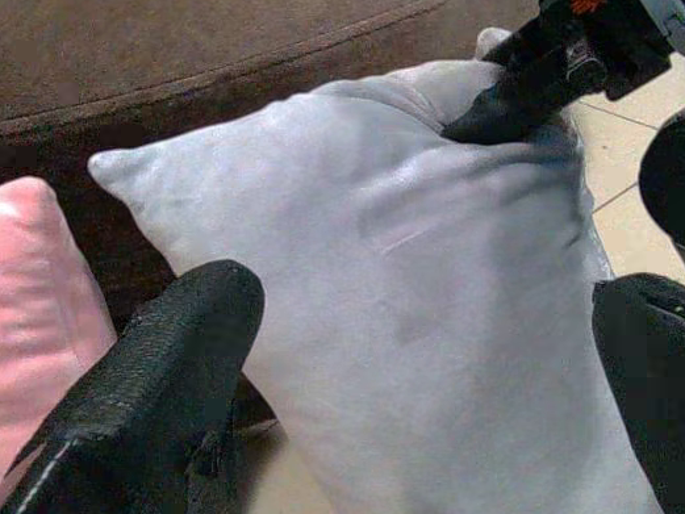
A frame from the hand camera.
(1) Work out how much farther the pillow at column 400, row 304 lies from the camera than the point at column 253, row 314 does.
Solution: around 0.143 meters
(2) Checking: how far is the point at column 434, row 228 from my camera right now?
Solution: around 0.242 meters
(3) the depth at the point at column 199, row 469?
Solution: around 0.074 meters
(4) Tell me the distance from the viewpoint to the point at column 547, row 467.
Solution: around 0.271 meters
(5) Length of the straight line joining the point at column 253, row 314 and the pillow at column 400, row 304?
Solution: around 0.149 meters
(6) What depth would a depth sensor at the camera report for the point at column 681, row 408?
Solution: around 0.073 meters
